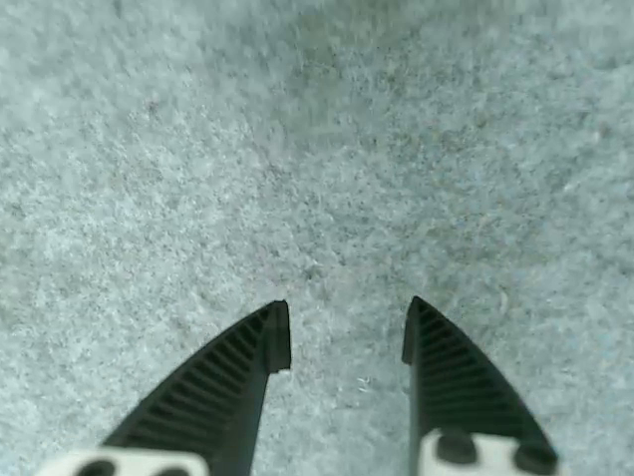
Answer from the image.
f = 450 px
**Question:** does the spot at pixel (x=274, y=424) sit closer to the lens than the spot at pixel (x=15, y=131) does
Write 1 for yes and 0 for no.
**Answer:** 0

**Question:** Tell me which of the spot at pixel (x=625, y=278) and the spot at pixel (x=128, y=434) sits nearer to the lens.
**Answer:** spot at pixel (x=128, y=434)

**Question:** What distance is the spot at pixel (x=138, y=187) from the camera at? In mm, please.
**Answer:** 179

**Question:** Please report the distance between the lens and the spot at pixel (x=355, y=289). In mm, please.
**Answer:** 194

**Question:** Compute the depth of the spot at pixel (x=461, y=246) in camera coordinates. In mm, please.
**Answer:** 187

